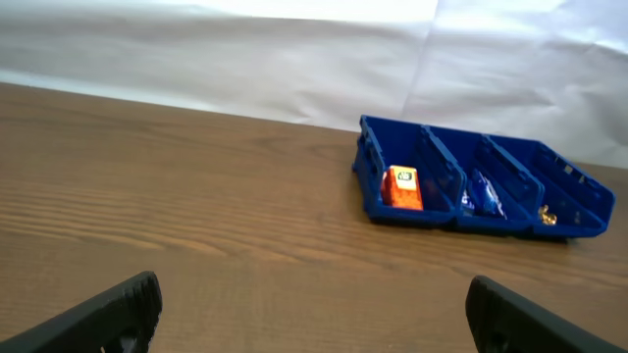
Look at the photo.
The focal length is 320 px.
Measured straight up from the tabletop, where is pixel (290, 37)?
15.3 cm
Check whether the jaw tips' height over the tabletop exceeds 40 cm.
No
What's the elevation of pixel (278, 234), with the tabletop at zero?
0.0 cm
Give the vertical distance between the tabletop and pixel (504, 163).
7.3 cm
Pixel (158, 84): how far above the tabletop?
3.8 cm
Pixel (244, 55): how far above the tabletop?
11.3 cm
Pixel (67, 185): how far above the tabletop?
0.0 cm
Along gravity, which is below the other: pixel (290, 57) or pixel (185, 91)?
Pixel (185, 91)
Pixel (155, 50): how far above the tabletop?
9.8 cm
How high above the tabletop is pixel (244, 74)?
8.0 cm
